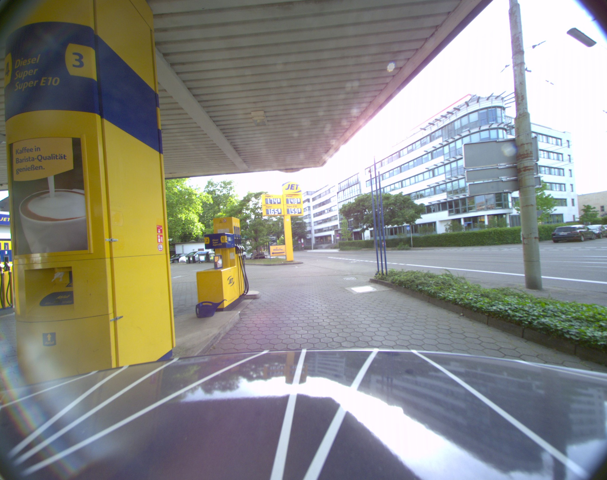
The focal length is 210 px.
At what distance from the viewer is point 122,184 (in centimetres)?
221

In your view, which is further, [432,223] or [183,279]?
[432,223]

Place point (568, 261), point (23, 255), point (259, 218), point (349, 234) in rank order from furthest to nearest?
point (349, 234), point (259, 218), point (568, 261), point (23, 255)

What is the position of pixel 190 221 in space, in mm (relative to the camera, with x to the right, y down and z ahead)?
(-19316, -3558, 36142)

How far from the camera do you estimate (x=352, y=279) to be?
34.5 feet

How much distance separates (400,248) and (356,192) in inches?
1298

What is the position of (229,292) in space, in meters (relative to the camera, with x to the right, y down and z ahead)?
(-1.79, 1.19, 5.06)

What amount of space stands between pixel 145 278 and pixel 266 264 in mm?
17384

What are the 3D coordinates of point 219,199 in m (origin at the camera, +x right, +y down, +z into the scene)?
(-22.99, -11.68, 57.63)

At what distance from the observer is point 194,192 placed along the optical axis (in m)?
35.4

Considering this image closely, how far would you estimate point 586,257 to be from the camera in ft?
39.3

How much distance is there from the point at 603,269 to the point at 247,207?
88.7 feet

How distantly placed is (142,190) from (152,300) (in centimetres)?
129

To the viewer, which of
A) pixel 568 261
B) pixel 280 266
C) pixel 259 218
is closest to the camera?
pixel 568 261

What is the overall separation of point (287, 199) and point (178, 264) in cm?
1739

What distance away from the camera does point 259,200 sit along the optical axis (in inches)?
1061

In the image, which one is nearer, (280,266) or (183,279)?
(183,279)

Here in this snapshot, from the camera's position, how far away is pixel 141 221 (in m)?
2.42

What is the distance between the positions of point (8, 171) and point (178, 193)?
39.0 m

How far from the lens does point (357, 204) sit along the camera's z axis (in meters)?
34.0

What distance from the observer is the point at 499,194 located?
6246 millimetres

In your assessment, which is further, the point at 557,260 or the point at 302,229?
the point at 302,229

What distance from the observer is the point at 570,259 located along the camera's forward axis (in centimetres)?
1178
